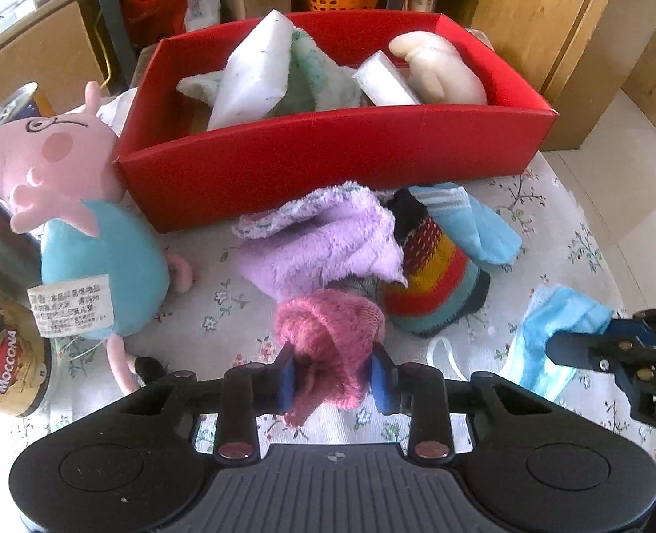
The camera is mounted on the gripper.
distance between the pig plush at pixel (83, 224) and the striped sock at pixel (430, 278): 0.174 metres
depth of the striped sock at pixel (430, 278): 0.163 metres
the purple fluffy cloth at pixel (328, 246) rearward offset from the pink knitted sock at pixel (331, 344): 0.028 metres
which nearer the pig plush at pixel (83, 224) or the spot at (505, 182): the pig plush at pixel (83, 224)
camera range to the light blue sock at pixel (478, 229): 0.194 metres
